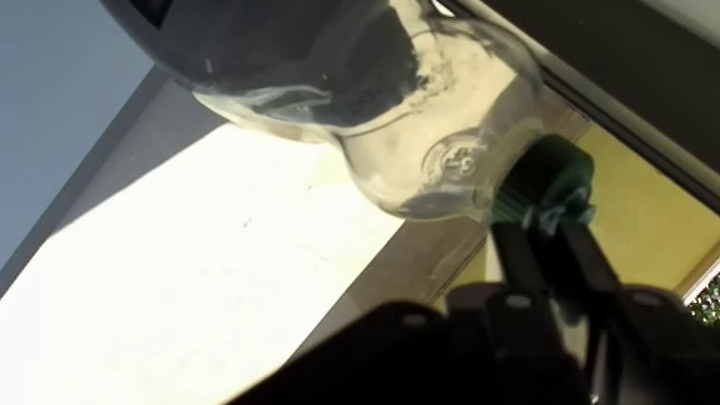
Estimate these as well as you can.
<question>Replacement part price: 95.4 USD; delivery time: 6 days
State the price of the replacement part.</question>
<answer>95.4 USD</answer>
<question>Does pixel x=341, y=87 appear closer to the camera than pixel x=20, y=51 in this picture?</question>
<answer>Yes.</answer>
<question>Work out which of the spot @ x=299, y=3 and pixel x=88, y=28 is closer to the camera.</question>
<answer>Looks like the spot @ x=299, y=3.</answer>
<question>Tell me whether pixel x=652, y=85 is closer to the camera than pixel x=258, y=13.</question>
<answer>No.</answer>
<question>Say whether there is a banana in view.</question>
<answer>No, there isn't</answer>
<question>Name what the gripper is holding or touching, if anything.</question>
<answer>a clear bottle's green cap</answer>
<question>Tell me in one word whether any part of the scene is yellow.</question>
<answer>Yes</answer>
